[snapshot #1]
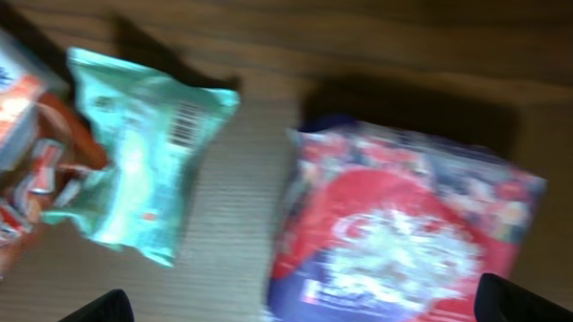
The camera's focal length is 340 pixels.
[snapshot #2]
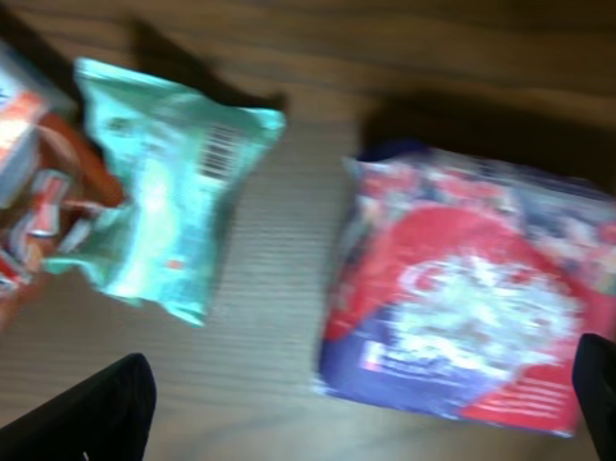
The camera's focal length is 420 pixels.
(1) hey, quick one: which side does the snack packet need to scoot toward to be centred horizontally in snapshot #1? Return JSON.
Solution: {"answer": "right"}
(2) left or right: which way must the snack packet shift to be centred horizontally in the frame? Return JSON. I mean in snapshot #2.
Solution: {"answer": "right"}
